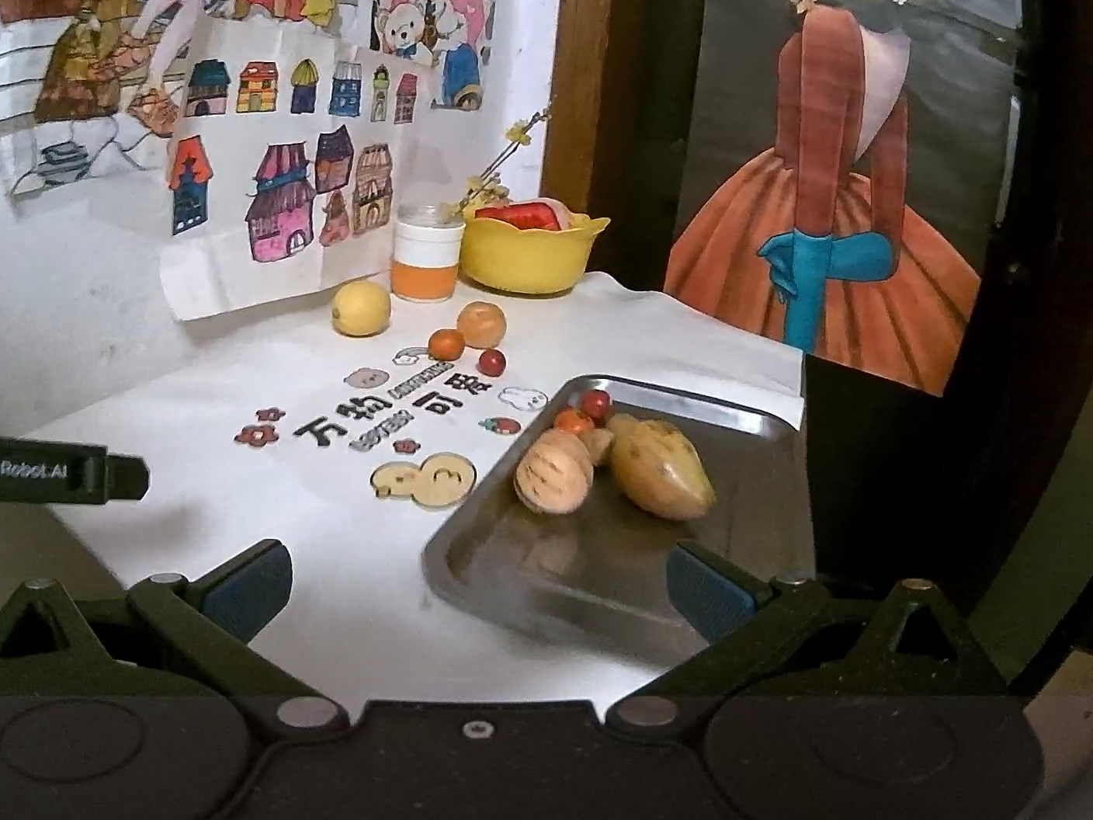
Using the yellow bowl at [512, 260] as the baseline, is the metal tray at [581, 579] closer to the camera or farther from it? closer
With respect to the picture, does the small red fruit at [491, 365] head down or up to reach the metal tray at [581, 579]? down
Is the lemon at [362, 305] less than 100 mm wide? yes
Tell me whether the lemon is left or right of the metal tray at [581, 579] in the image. left
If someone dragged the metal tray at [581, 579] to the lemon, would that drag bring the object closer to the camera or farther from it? farther
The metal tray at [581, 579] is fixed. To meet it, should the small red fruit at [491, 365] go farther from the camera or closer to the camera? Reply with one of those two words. closer
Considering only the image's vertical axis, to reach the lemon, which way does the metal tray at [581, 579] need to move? up
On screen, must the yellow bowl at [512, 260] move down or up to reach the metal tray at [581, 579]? down
